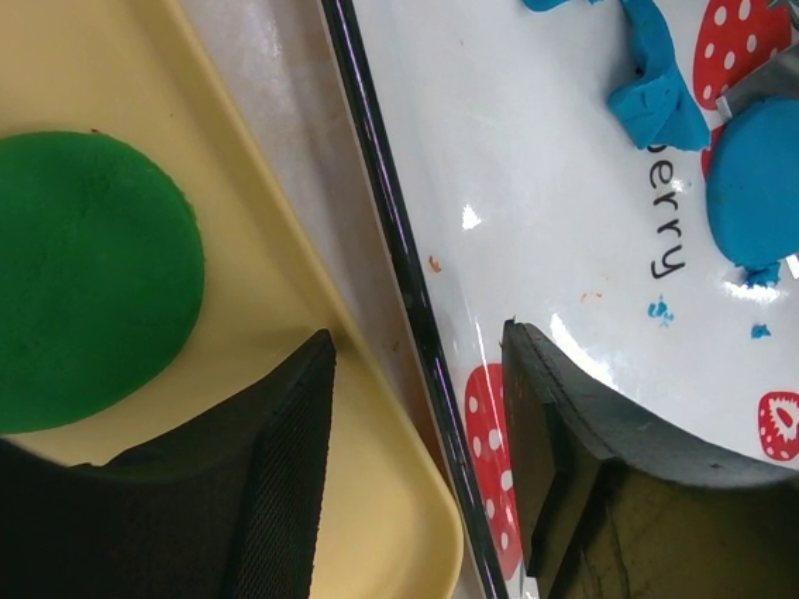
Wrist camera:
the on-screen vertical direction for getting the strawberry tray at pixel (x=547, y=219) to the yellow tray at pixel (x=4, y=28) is up
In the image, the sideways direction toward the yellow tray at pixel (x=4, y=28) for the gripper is left.
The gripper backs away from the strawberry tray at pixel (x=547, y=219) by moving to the left.
